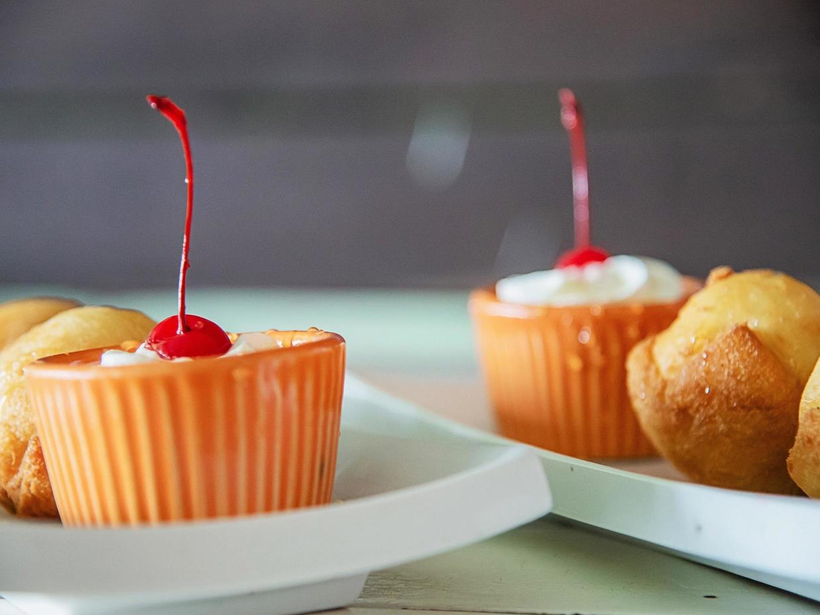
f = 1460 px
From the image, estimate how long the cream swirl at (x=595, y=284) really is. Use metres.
I make the cream swirl at (x=595, y=284) about 0.060 metres.
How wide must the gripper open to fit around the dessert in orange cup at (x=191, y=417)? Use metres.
It's about 0.065 metres across.
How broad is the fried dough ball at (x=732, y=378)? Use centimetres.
5.6 centimetres or so.
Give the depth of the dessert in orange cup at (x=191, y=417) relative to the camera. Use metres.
I'd estimate 0.303 metres.
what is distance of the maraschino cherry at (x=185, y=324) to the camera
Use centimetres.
33.1 centimetres or so.
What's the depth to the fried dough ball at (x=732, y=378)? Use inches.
It's roughly 14.1 inches from the lens.
